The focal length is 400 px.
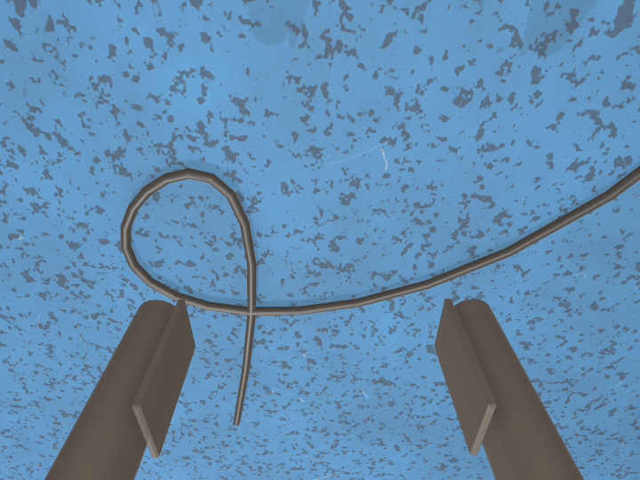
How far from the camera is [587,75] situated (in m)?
0.144

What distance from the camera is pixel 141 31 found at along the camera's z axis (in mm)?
139

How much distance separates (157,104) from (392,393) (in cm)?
20.3

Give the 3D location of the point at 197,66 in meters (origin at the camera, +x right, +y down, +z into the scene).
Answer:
(-0.044, -0.063, 0.145)

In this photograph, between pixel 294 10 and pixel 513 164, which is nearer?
pixel 294 10

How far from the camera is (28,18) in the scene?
0.137 m

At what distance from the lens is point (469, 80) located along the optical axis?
14.6 cm

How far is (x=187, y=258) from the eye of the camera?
19.1 cm

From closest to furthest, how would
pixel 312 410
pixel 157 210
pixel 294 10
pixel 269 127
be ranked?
pixel 294 10 < pixel 269 127 < pixel 157 210 < pixel 312 410

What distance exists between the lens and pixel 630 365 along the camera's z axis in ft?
0.746

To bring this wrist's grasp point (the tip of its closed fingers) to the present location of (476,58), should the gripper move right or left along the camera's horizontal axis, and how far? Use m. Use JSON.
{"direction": "right", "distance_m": 0.057}

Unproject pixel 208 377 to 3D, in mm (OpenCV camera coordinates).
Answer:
(-67, 82, 239)

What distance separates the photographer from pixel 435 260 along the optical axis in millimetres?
190

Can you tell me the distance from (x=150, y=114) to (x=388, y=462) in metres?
0.274

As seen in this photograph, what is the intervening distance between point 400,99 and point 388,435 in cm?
22.0

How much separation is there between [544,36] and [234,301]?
17.3cm

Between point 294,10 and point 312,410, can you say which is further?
point 312,410

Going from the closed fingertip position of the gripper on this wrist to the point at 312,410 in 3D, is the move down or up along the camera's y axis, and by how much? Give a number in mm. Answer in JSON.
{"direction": "down", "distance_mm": 85}

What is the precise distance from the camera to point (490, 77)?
0.476 feet

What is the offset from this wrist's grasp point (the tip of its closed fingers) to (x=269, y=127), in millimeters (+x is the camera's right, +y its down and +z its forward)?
(-18, -69, 39)

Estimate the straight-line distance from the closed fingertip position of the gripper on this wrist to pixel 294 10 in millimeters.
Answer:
104

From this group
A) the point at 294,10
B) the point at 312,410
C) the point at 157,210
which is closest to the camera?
the point at 294,10

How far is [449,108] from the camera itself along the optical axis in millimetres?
151

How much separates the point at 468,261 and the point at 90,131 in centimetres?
17.3

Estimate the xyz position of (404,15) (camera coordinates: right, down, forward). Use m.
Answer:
(0.029, -0.076, 0.135)

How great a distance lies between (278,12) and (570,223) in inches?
5.90

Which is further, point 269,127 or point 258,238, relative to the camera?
point 258,238
